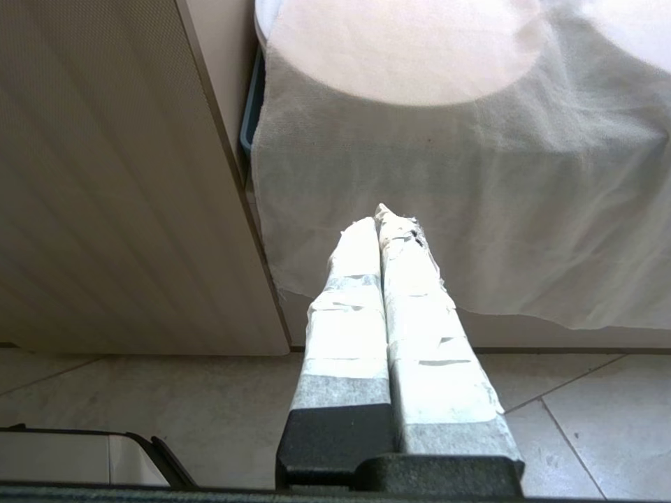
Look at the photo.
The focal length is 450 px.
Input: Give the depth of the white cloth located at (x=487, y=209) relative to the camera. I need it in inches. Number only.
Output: 14
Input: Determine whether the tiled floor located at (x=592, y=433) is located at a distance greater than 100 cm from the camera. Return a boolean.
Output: False
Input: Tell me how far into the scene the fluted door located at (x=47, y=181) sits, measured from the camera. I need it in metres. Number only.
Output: 0.34
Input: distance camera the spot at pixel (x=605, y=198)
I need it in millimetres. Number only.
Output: 356
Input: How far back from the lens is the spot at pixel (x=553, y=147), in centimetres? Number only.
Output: 32
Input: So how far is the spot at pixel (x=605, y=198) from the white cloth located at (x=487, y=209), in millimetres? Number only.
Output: 95
